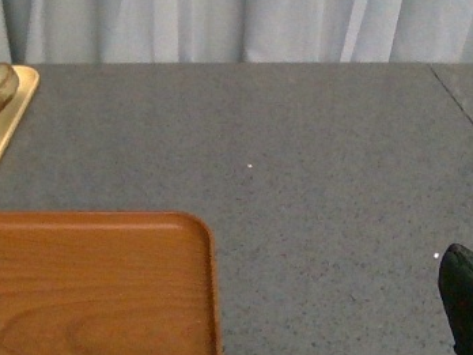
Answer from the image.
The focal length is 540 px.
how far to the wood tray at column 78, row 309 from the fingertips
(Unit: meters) 0.30
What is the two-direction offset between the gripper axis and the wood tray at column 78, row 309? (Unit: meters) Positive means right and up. -0.07, -0.22
